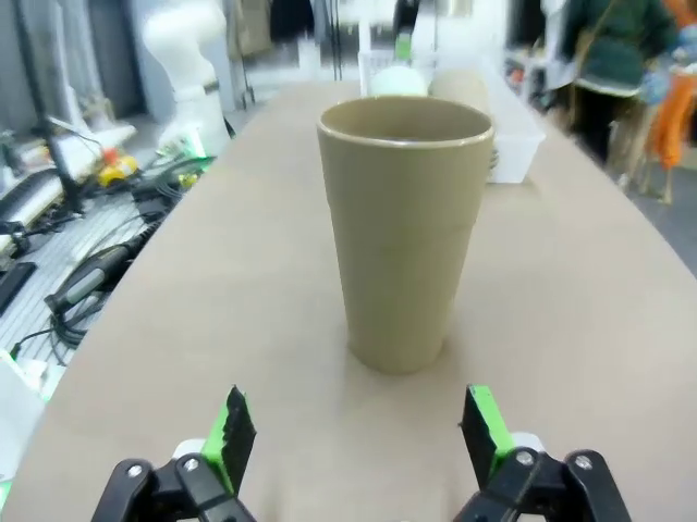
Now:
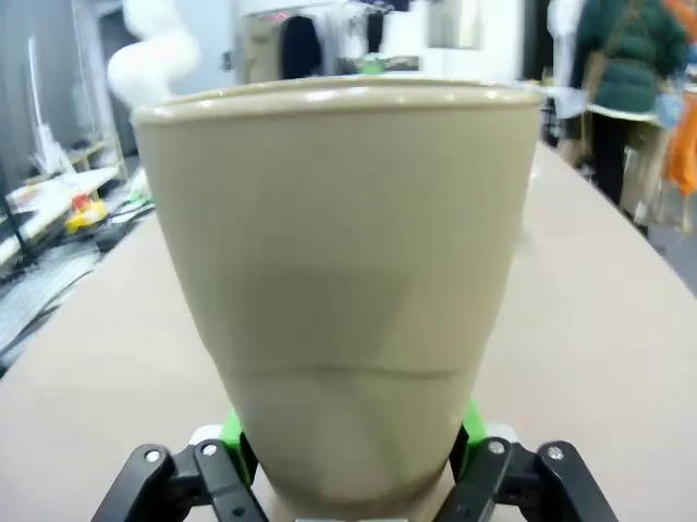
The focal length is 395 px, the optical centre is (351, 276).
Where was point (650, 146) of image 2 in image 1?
[636, 120]
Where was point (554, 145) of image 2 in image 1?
[545, 113]
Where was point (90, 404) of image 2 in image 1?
[222, 300]
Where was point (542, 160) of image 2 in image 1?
[539, 127]
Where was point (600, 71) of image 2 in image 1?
[588, 48]
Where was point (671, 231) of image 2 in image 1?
[653, 201]
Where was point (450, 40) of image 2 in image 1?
[442, 8]
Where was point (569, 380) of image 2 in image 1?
[571, 275]
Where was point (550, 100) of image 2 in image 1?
[539, 71]
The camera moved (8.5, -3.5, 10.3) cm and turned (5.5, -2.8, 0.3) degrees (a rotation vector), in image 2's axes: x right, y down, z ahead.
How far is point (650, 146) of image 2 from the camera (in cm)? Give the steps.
Same point in image 1: (636, 120)
Lens distortion: too large to triangulate
Depth ~ 157.1 cm
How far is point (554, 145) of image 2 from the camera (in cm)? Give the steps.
Same point in image 1: (545, 113)
Lens distortion: too large to triangulate
Depth ~ 249.2 cm
